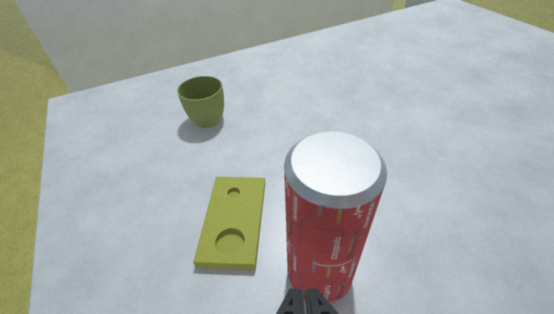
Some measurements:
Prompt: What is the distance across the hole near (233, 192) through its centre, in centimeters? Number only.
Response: 1.3

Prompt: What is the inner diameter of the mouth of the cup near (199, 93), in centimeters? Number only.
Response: 5.1

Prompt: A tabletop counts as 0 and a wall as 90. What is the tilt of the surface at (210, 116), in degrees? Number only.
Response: 79

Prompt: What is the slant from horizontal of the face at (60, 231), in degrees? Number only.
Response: 0

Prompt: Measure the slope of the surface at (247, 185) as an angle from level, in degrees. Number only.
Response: 0

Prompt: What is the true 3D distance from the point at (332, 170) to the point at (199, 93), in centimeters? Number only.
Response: 29.7

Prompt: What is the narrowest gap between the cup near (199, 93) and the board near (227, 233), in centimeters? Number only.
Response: 9.0

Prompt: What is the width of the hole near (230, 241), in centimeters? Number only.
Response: 2.6

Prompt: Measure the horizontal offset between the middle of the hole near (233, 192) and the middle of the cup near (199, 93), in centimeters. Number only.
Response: 14.2

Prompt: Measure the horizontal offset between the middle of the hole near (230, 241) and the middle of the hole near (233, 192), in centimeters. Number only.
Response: 5.4

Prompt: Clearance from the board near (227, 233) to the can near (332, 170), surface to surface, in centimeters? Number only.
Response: 2.6

